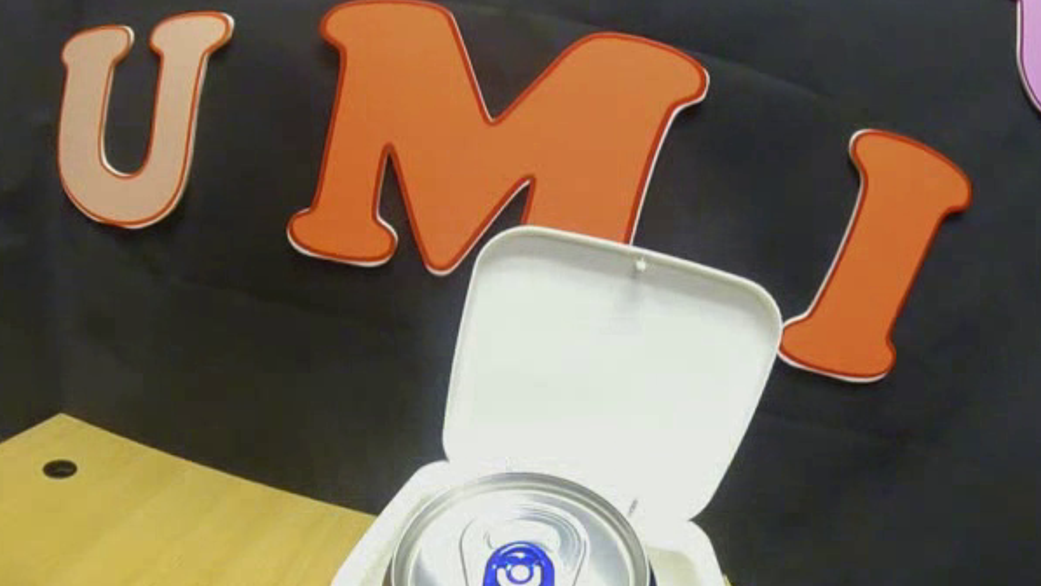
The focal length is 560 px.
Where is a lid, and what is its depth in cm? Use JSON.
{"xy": [618, 339], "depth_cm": 32.7}
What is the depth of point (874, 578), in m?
0.605
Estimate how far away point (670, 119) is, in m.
0.427
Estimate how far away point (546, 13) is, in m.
0.394
